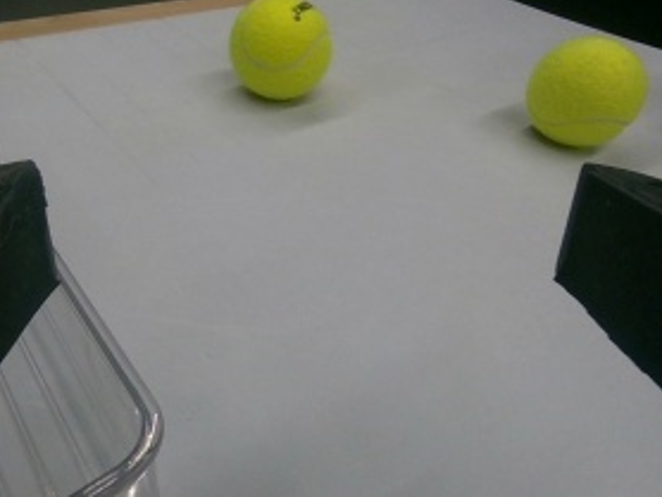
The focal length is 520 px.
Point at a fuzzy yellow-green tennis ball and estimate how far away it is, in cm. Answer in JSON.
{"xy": [586, 93], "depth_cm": 30.0}
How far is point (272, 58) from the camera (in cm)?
31.6
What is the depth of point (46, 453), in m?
0.153
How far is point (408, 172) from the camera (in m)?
0.297
